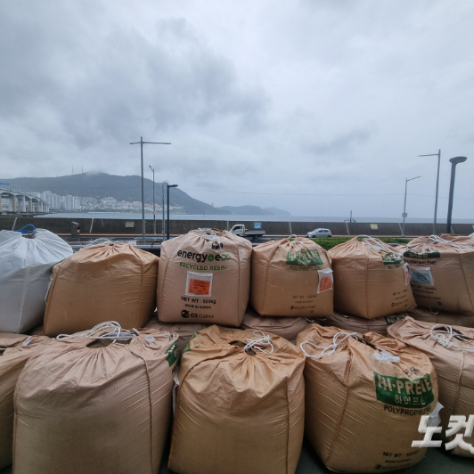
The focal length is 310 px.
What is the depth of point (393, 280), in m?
2.610
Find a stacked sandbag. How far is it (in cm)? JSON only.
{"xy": [364, 399], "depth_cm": 199.6}
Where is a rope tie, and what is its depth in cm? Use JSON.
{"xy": [108, 335], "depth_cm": 219.1}
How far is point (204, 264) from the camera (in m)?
2.472
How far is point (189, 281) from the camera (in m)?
2.463
